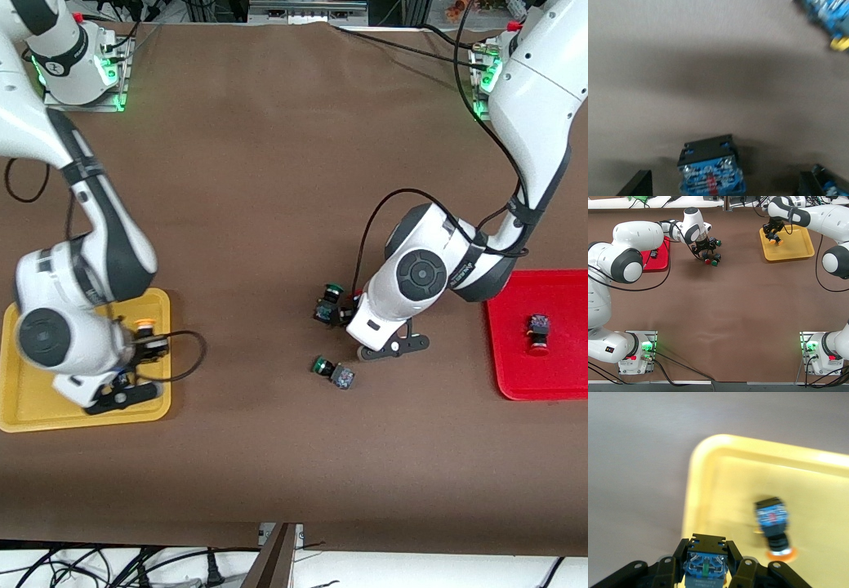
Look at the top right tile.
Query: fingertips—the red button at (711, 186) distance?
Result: 2.1 centimetres
